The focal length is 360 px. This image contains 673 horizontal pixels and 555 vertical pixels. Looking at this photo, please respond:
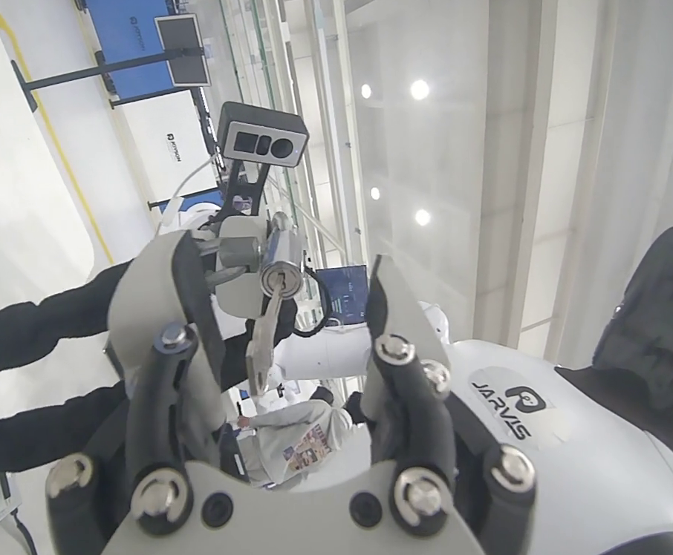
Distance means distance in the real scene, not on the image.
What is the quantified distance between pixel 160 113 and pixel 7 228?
4.57 metres

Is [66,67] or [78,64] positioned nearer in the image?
[66,67]

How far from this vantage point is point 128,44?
3481 mm

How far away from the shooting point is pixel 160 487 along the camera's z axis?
0.06 m

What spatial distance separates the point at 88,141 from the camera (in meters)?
3.12

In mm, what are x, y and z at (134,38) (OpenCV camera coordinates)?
(-2216, -2660, 3474)

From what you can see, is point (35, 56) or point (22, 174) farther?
point (35, 56)

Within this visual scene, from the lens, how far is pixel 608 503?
0.988 feet

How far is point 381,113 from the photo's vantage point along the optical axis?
5305 mm

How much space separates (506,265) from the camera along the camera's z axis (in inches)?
204.22

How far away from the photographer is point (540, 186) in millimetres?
4212

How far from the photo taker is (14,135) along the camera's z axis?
40.6 centimetres

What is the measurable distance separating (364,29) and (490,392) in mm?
5783

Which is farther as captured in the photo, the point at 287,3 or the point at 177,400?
the point at 287,3

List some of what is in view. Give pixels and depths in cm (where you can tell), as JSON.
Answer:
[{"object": "key", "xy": [264, 344]}, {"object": "lock", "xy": [286, 249], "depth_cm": 15.3}]

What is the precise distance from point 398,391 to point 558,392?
379 mm

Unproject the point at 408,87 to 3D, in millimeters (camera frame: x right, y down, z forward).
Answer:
(999, -2608, 4829)

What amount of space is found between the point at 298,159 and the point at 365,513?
25.6 centimetres
